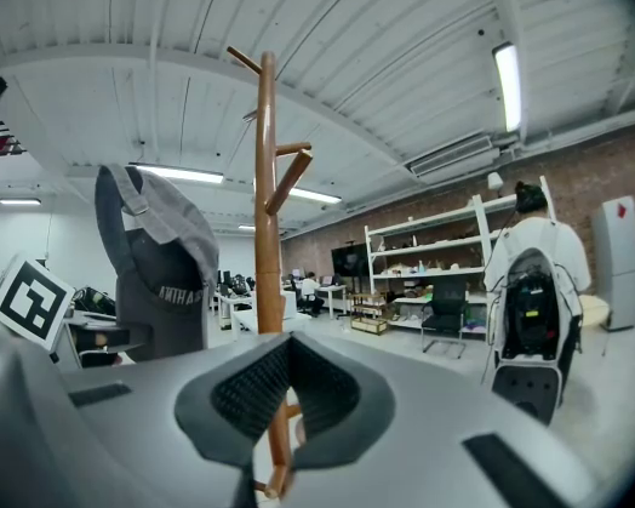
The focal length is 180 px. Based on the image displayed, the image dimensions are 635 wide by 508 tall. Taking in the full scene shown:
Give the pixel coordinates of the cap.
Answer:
(152, 256)

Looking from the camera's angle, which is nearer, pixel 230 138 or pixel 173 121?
pixel 173 121

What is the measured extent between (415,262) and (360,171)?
75.51 inches

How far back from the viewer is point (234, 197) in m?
3.373

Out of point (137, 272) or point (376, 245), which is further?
point (376, 245)

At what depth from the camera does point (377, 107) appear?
161.3cm

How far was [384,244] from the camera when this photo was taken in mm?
3688

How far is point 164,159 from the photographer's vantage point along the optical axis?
1.822m

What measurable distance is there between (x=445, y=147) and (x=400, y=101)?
1.185 meters

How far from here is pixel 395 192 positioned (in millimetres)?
3781

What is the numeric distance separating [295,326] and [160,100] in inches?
99.89

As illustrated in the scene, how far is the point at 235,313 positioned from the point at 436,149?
3452 mm

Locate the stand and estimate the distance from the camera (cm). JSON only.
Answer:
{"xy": [264, 171], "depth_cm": 22.9}

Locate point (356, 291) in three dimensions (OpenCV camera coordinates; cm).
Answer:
(90.3, 85.9, 417.4)

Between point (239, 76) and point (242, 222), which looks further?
point (242, 222)

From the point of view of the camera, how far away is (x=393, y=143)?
7.486 feet

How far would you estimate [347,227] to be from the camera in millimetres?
4571

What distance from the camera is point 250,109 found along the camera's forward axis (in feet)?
4.730

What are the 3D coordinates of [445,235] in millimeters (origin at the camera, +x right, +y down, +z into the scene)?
(2224, -279, 2897)
